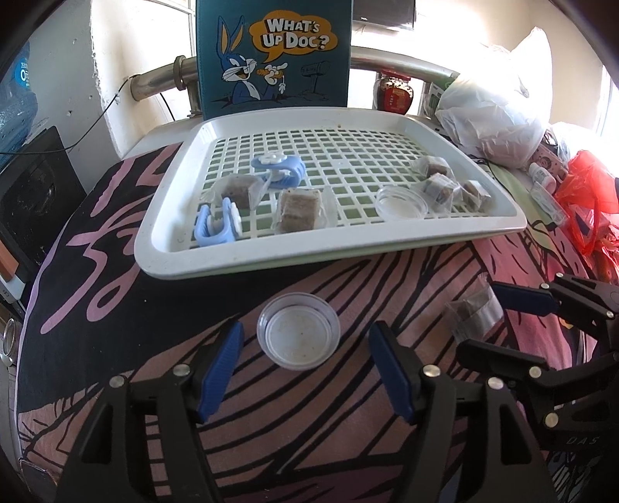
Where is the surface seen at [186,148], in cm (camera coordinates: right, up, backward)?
(-12.0, 11.3, -19.6)

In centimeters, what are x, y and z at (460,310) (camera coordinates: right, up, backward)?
(9.2, -3.0, -11.9)

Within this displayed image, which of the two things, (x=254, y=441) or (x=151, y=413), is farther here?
(x=254, y=441)

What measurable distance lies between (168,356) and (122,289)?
2.69 inches

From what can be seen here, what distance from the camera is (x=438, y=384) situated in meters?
0.064

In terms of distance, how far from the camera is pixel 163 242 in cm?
13.0

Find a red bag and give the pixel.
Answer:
(588,194)

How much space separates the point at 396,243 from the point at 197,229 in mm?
113

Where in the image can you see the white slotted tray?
[174,248]

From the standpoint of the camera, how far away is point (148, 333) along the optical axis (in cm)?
11.6

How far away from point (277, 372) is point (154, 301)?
0.091 m

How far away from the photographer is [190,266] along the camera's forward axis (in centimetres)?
10.6

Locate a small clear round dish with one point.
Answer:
(299, 336)

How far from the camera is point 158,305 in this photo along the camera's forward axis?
0.421 feet

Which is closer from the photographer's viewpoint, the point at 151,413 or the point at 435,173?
the point at 151,413

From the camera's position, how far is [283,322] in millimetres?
126

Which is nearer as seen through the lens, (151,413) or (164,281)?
(151,413)

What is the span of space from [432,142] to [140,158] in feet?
1.341

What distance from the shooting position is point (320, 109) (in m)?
0.273

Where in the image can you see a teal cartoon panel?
(273, 54)

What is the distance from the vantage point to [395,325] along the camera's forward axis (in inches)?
4.97
